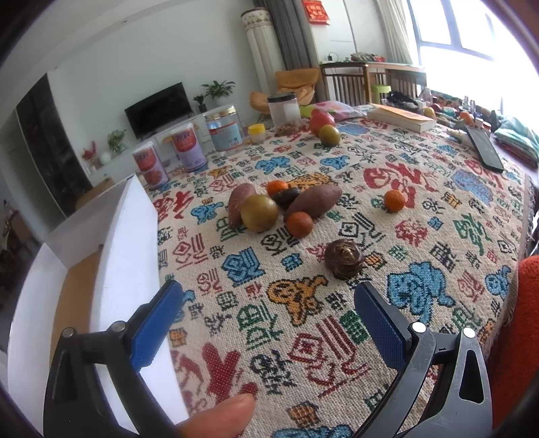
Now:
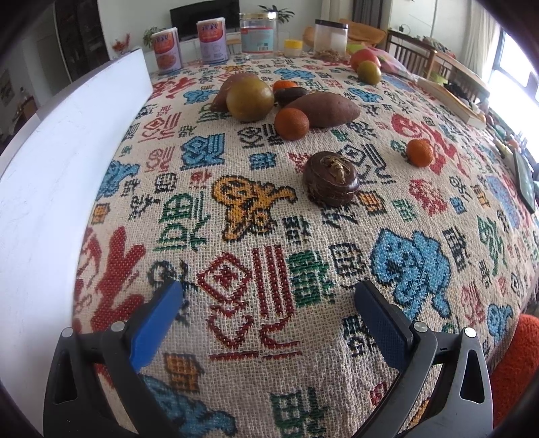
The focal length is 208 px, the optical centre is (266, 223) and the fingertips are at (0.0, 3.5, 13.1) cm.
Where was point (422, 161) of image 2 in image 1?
[398, 207]
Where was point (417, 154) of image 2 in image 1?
[393, 203]
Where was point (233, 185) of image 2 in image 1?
[281, 287]
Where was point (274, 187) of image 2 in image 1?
[310, 279]
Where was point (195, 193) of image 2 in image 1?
[257, 302]
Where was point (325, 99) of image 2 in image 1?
[315, 194]
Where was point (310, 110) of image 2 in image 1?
[307, 207]
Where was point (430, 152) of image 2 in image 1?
[401, 198]
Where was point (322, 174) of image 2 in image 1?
[339, 260]
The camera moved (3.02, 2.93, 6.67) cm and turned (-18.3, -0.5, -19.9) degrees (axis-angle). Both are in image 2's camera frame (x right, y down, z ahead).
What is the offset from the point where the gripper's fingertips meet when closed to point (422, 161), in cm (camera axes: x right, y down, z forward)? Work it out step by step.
Match in image 1: (398, 207)
Lens distortion: too large to triangulate
Estimated depth ≈ 15.9 cm
Right of the camera ≈ 15.6 cm
Down from the camera ≈ -6.2 cm
Offset = (right, down, depth) − fingertips = (15.6, -6.2, 15.9) − (0.0, 3.5, 13.1) = (15.6, -9.7, 2.8) cm
Between the fingers? no
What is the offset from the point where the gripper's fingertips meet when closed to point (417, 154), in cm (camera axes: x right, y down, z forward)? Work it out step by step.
Match in image 1: (393, 203)
Lens distortion: too large to triangulate
Estimated depth ≈ 15.9 cm
Right of the camera ≈ 15.0 cm
Down from the camera ≈ -6.8 cm
Offset = (right, down, depth) − fingertips = (15.0, -6.8, 15.9) − (0.0, 3.5, 13.1) = (15.0, -10.3, 2.8) cm
Between the fingers? no
